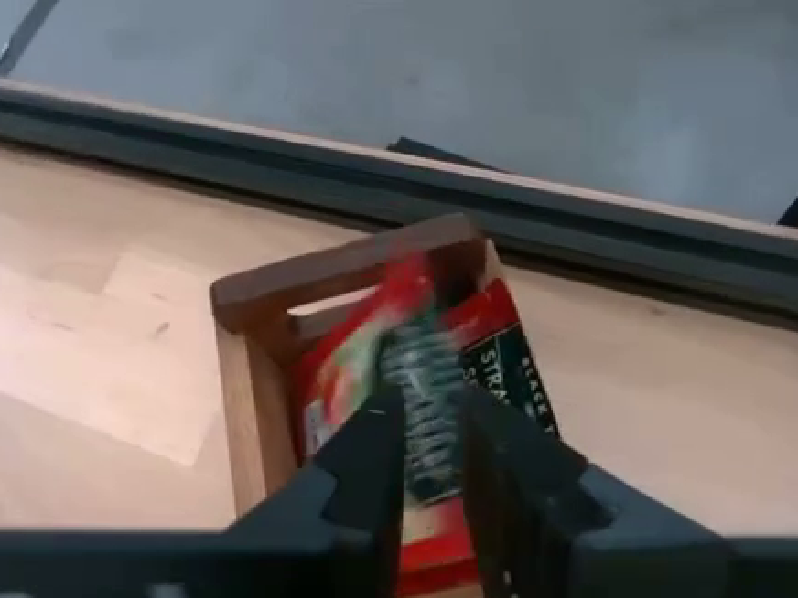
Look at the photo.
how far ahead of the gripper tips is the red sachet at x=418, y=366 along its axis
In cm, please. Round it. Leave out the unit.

4

